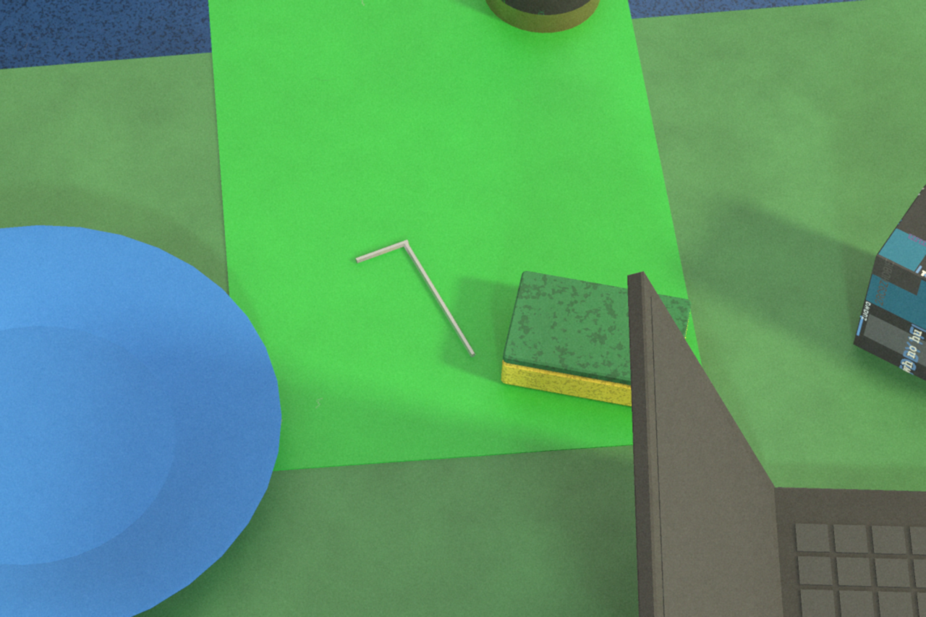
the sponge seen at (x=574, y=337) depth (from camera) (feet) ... 4
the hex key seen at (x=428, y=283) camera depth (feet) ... 5
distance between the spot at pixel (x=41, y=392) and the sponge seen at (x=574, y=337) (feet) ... 1
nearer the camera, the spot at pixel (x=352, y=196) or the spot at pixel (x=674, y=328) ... spot at pixel (x=674, y=328)
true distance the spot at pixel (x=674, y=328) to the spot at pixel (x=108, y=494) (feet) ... 1
